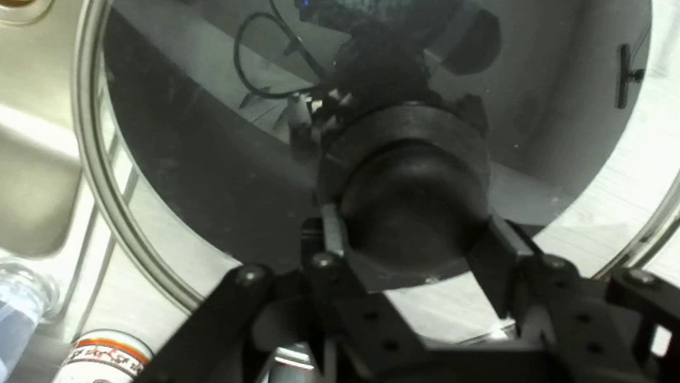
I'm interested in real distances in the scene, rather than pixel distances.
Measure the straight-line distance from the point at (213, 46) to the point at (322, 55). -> ~3.8 cm
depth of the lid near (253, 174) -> ~18.6 cm
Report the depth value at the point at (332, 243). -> ~14.0 cm
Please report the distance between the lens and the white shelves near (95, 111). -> No white shelves in view
